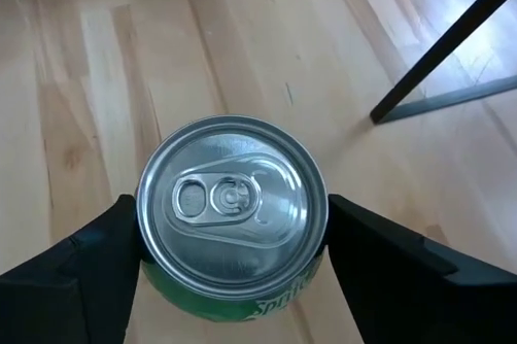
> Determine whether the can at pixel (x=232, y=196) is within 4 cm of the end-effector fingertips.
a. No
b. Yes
b
